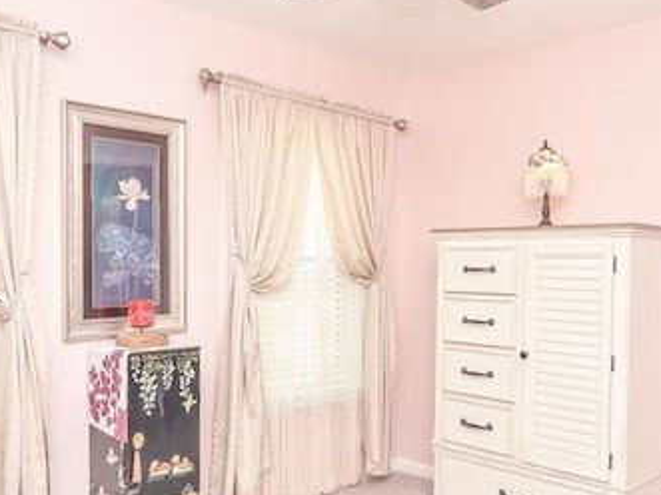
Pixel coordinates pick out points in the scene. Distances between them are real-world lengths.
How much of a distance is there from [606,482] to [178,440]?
1.79 meters

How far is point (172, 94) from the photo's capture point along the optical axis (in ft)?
10.4

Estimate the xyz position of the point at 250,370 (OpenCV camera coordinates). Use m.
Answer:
(-0.39, 0.60, 3.25)

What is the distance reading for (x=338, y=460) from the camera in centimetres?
377

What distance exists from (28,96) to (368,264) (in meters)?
1.95

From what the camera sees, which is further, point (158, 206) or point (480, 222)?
point (480, 222)

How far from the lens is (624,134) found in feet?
10.7

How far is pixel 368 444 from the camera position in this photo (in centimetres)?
385

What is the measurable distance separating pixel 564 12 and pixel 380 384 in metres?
2.19

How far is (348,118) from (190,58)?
3.19 feet

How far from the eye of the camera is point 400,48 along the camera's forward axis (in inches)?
146

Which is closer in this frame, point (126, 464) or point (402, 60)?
point (126, 464)

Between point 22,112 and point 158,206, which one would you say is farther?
point 158,206

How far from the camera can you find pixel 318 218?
12.2 ft

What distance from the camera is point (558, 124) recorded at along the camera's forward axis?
11.5ft

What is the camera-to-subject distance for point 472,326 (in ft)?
10.6

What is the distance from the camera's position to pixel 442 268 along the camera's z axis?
3.39 m

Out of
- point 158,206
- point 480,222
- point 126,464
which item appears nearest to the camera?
point 126,464

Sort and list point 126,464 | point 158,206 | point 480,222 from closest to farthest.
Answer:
point 126,464, point 158,206, point 480,222

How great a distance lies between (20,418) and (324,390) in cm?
164

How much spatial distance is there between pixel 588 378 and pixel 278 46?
2.25 m

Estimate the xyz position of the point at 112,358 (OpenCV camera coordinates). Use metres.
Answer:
(-0.86, 0.44, 2.67)

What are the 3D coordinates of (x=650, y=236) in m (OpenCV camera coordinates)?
(1.38, -0.05, 2.84)
